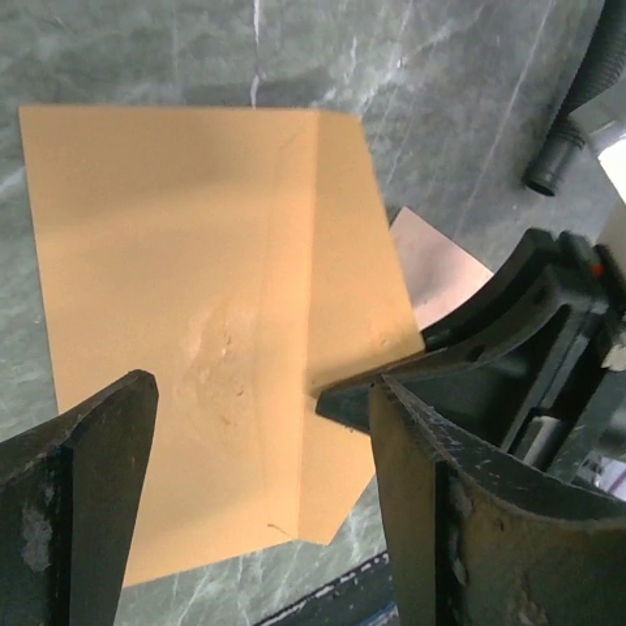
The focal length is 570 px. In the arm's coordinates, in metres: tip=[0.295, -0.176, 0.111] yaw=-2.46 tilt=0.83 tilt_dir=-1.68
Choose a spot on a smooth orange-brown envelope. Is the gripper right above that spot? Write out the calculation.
Smooth orange-brown envelope: pixel (222, 283)
Going straight down, the gripper lands at: (117, 292)
Gap right in the picture ≈ 0.044 m
Gap up in the picture ≈ -0.002 m
Picture right, in the arm's axes = (cos(yaw), sin(yaw)) = (cos(-2.46), sin(-2.46)) = (-0.777, -0.630)
Picture up, in the arm's axes = (-sin(yaw), cos(yaw)) = (0.630, -0.777)
Move = gap right × picture right + gap up × picture up = 0.044 × (-0.777, -0.630) + (-0.002) × (0.630, -0.777) = (-0.035, -0.026) m
Goal = tip + move = (0.295, -0.176) + (-0.035, -0.026) = (0.260, -0.202) m
Length of the move = √((-0.035)² + (-0.026)²) = 0.044 m
Lined up (within 0.02 m)? 0.044 ≥ 0.02, so no
